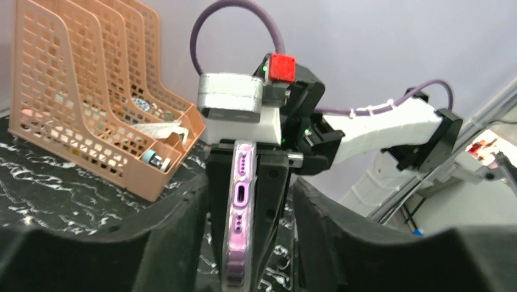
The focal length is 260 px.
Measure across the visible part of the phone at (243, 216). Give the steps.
Actual span: about 1.1 cm
Edge pixels: (227, 215), (253, 217)
Span in pixels = sqrt((253 - 227)^2 + (217 - 215)^2) = 26 px
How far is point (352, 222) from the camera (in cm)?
8.0
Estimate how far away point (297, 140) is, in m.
0.30
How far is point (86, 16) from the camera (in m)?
0.48
